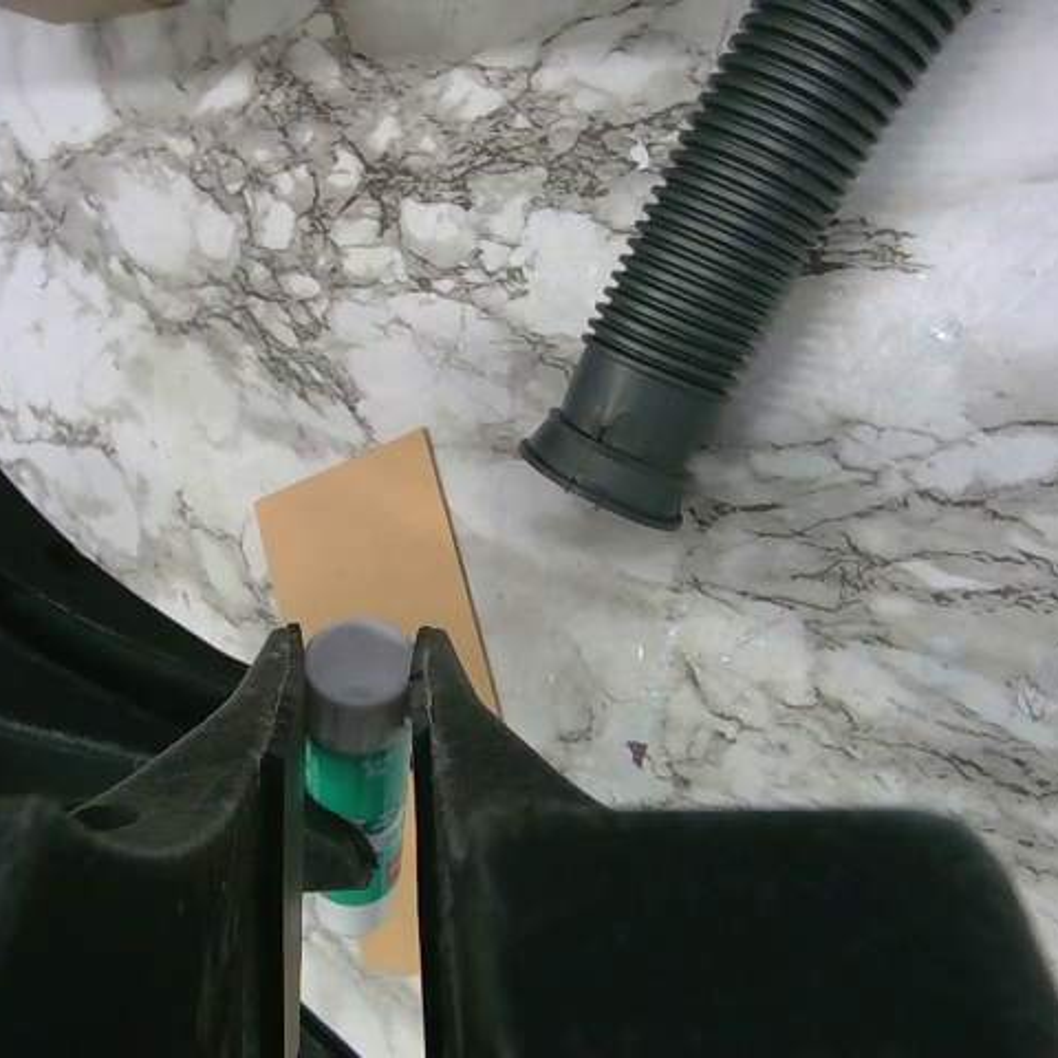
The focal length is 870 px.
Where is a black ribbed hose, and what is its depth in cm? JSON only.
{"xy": [801, 100], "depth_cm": 20.6}
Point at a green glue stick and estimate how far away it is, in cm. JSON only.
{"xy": [360, 660], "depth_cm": 14.2}
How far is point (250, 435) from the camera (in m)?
0.411
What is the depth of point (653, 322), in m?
0.233
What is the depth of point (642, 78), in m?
0.273
